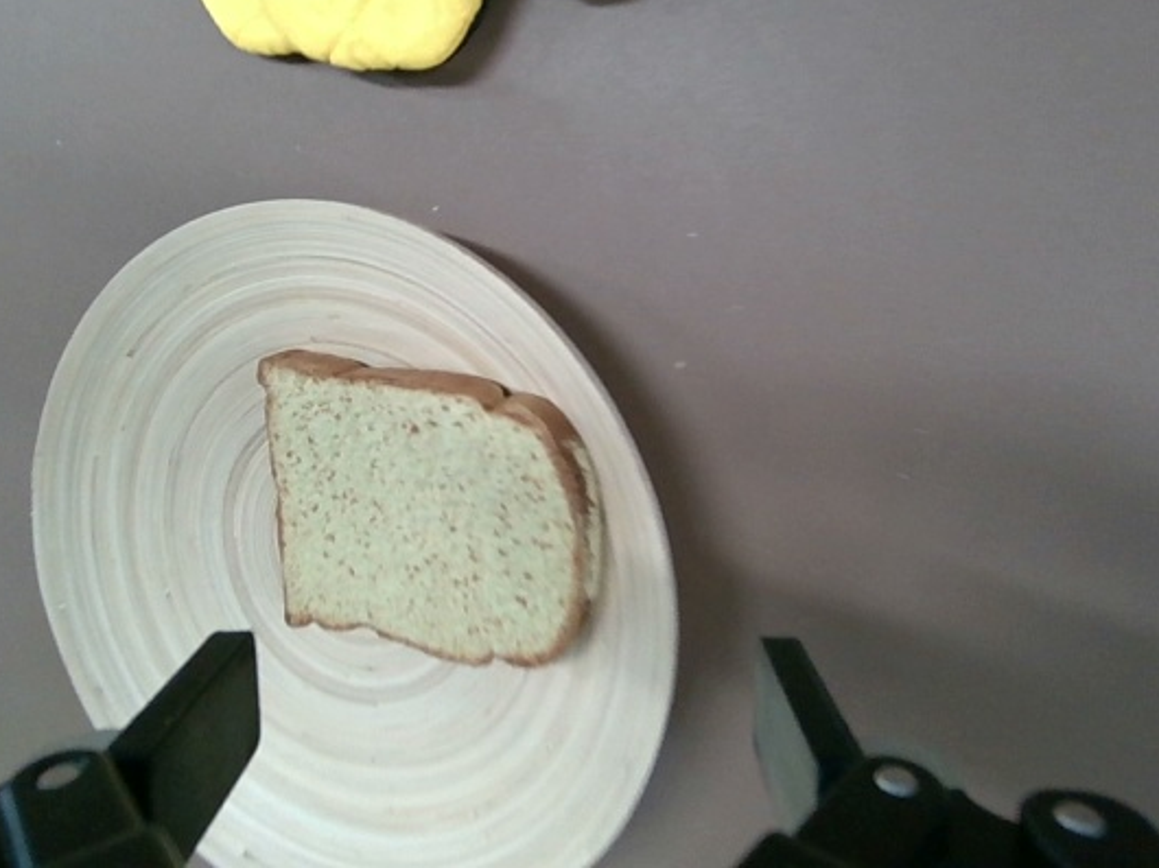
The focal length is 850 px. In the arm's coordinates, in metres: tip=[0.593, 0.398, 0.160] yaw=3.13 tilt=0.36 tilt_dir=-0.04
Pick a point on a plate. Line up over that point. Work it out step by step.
Plate: pixel (401, 757)
Going straight down, the gripper lands at: (689, 462)
Gap right in the picture ~ -0.120 m
Gap up in the picture ~ -0.133 m
Picture right, in the arm's axes = (cos(yaw), sin(yaw)) = (cos(3.13), sin(3.13)) = (-1.000, 0.012)
Picture up, in the arm's axes = (-sin(yaw), cos(yaw)) = (-0.012, -1.000)
Move = gap right * picture right + gap up * picture up = -0.120 * (-1.000, 0.012) + (-0.133) * (-0.012, -1.000) = (0.122, 0.132) m
Goal = tip + move = (0.593, 0.398) + (0.122, 0.132) = (0.715, 0.530) m
Distance to move = sqrt(0.122**2 + 0.132**2) = 0.180 m
Lined up before the move (within 0.02 m)? 0.180 >= 0.02, so no
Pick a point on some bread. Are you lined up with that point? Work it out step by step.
Bread: pixel (440, 517)
Going straight down, the gripper lands at: (689, 462)
Gap right in the picture ~ -0.085 m
Gap up in the picture ~ -0.018 m
Picture right, in the arm's axes = (cos(yaw), sin(yaw)) = (cos(3.13), sin(3.13)) = (-1.000, 0.012)
Picture up, in the arm's axes = (-sin(yaw), cos(yaw)) = (-0.012, -1.000)
Move = gap right * picture right + gap up * picture up = -0.085 * (-1.000, 0.012) + (-0.018) * (-0.012, -1.000) = (0.085, 0.017) m
Goal = tip + move = (0.593, 0.398) + (0.085, 0.017) = (0.678, 0.415) m
Distance to move = sqrt(0.085**2 + 0.017**2) = 0.087 m
Lined up (within 0.02 m)? 0.087 >= 0.02, so no
